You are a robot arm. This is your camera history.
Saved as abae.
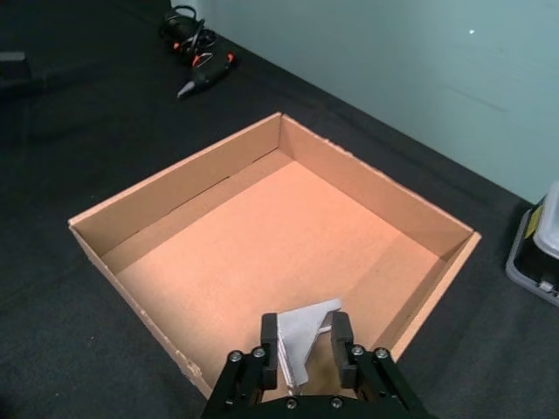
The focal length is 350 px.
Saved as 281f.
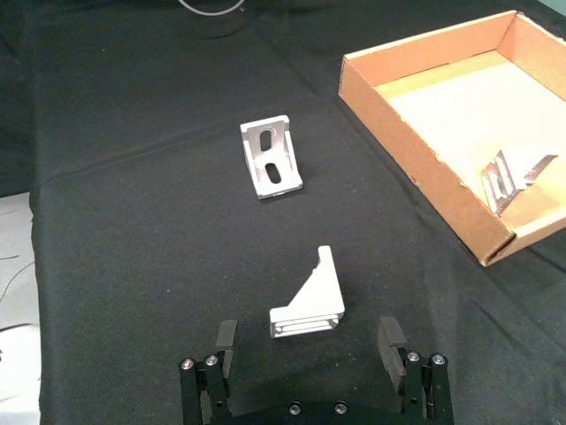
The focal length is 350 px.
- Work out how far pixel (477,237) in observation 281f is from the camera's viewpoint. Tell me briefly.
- Around 0.233 metres.
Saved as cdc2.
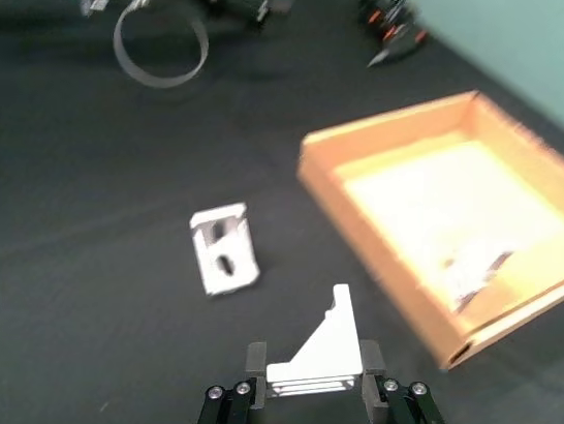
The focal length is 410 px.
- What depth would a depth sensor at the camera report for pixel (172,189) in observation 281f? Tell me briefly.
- 0.267 metres or so.
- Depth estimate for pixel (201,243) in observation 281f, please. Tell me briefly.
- 0.242 metres from the camera.
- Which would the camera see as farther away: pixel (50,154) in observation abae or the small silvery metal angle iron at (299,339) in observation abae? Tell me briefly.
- Pixel (50,154) in observation abae sits farther back.
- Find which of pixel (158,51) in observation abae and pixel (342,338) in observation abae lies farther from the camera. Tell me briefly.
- That's pixel (158,51) in observation abae.
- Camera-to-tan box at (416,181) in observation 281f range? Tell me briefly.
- Depth: 0.272 metres.
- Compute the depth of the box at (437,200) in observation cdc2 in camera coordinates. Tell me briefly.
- Estimated at 0.364 metres.
